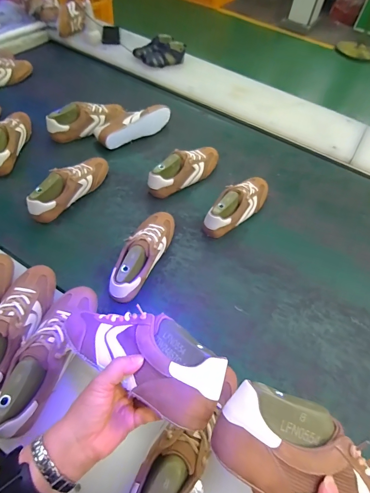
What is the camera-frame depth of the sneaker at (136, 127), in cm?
98.7
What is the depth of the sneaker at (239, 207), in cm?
82.7
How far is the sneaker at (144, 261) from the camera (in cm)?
70.5
